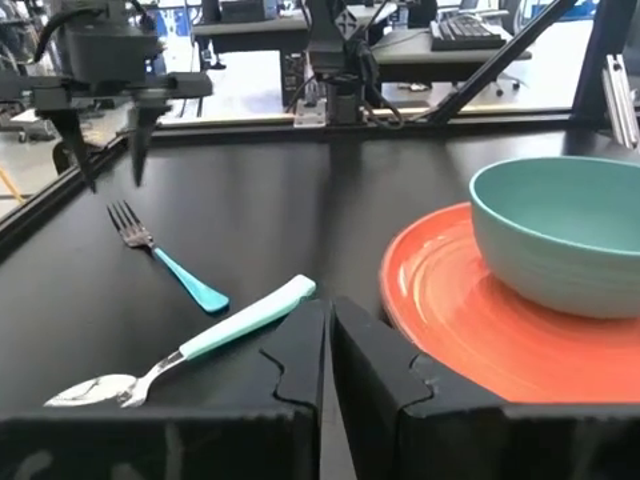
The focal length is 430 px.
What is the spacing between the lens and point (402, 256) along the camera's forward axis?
34.3 cm

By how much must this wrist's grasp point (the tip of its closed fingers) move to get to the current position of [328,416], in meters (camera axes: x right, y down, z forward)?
(0.002, 0.079, 0.132)

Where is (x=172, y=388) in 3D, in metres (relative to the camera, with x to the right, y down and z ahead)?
(-0.091, 0.092, 0.260)

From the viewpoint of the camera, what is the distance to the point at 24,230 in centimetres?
43.9

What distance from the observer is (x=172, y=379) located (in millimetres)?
266

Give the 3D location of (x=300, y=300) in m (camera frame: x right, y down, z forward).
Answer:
(-0.015, 0.045, 0.321)

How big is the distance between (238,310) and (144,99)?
18.3cm

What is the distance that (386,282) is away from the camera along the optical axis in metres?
0.303

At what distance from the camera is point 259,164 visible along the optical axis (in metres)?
0.583

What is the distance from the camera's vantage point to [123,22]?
300mm

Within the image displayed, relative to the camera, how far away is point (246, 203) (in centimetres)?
48.1

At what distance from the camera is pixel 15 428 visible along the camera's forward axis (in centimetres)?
3.3

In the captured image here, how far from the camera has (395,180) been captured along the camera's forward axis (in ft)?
1.701

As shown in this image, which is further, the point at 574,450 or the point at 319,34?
the point at 319,34

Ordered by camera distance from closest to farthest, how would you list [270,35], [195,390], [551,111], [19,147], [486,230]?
[195,390] < [486,230] < [551,111] < [270,35] < [19,147]

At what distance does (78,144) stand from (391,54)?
0.766m

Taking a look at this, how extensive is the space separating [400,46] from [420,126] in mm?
454

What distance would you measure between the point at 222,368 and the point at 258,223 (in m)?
0.196

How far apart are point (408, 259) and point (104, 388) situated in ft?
0.757

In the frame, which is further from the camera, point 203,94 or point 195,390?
point 203,94

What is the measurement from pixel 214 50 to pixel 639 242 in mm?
1013

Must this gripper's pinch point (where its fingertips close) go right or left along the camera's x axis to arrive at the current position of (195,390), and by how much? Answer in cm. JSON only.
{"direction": "left", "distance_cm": 7.9}

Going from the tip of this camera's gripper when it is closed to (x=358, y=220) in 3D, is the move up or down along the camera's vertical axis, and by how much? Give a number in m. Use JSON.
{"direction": "up", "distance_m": 0.039}

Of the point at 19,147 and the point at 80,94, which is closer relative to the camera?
the point at 80,94

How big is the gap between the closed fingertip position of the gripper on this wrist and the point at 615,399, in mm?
206

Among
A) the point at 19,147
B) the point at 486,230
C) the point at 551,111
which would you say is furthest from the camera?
the point at 19,147

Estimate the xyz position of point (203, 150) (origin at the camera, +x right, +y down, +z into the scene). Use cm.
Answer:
(-17.9, -13.8, 65.1)
